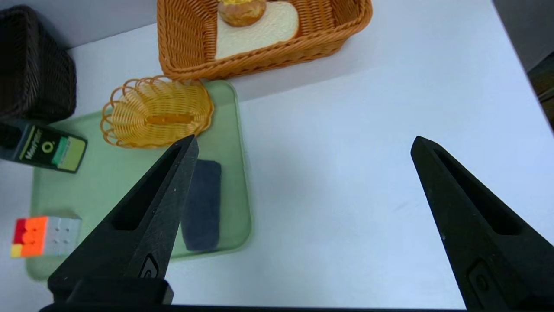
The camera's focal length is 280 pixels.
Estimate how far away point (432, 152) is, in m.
0.10
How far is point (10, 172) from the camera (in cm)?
51.2
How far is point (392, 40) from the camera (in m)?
0.43
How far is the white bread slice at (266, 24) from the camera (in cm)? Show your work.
Physical size ≈ 12.9 cm
Edge pixels: (217, 37), (298, 17)
Size in the image = √((298 - 217)² + (37 - 17)²) = 83 px
Distance = focal length × physical size / size in the image = 280 × 12.9 / 83 = 43.5 cm
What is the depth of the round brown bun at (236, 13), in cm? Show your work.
Physical size ≈ 6.6 cm
Edge pixels: (219, 13), (263, 13)
Size in the image = 263 - 219 = 44 px
Distance = focal length × physical size / size in the image = 280 × 6.6 / 44 = 42.0 cm
